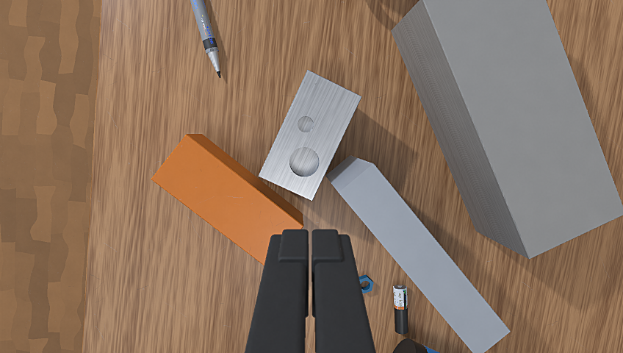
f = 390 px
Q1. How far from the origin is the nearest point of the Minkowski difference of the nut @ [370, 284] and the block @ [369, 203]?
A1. 0.03 m

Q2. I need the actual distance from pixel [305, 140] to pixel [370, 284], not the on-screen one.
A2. 0.18 m

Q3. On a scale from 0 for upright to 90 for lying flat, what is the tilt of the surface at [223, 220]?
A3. 90 degrees

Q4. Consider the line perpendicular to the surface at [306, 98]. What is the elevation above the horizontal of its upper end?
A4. 90 degrees

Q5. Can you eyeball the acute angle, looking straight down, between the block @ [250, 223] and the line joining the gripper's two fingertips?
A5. 39 degrees

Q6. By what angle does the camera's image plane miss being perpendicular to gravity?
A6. 7 degrees

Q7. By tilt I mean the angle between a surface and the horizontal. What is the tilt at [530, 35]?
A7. 0 degrees

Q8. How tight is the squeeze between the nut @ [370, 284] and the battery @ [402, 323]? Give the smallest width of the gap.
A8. 0.02 m

